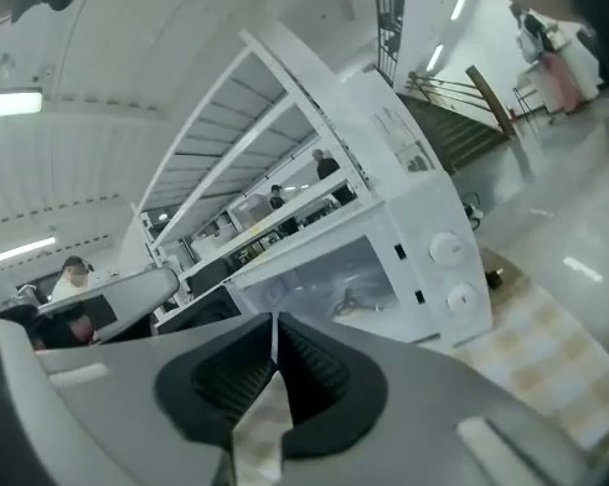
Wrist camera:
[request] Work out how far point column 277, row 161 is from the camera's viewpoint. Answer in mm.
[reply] 1407
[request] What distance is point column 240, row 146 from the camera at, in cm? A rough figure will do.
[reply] 86
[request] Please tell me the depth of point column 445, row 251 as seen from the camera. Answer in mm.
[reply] 191
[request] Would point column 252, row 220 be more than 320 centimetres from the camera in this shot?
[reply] no
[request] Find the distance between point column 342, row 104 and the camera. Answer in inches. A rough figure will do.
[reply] 39
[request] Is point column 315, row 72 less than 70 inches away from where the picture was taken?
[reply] yes
